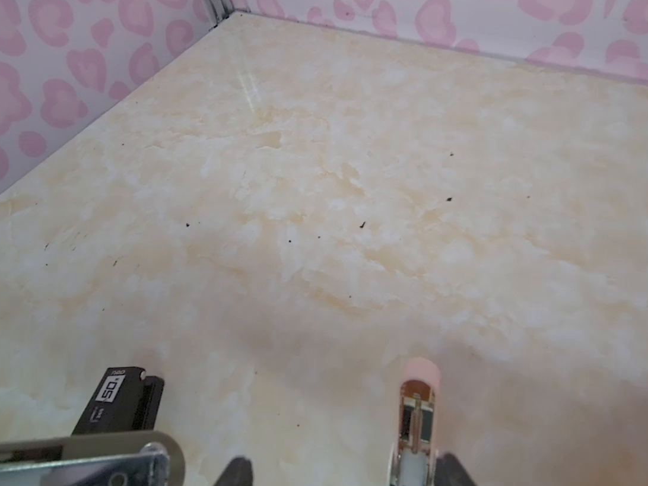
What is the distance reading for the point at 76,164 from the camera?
50.5cm

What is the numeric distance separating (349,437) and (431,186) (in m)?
0.219

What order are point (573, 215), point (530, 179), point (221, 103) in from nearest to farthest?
point (573, 215) → point (530, 179) → point (221, 103)

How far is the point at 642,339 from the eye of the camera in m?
0.256

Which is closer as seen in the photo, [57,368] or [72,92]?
[57,368]

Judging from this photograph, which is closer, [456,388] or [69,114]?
[456,388]

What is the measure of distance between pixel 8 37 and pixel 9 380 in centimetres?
42.6

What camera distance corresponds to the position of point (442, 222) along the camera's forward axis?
0.344 metres

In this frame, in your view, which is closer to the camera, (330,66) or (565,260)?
(565,260)

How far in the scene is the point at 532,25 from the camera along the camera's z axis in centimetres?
45.4

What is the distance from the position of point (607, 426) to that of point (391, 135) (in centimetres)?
30.2

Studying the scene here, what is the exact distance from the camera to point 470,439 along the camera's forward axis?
9.59 inches

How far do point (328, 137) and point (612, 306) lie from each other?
0.301m

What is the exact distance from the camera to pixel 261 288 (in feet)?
1.121

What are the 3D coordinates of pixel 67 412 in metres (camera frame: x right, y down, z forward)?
(-0.196, 0.122, 0.312)

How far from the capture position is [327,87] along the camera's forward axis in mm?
500

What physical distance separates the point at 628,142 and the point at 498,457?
295 millimetres

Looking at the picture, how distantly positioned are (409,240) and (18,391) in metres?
0.341

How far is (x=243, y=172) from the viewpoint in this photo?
43.6 centimetres

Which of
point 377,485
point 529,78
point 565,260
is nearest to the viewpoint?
point 377,485

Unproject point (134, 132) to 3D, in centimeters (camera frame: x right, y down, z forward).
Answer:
(-24.2, -13.3, 52.4)

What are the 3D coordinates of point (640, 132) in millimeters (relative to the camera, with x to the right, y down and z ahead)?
(293, -95, 358)

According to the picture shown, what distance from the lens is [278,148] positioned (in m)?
0.448
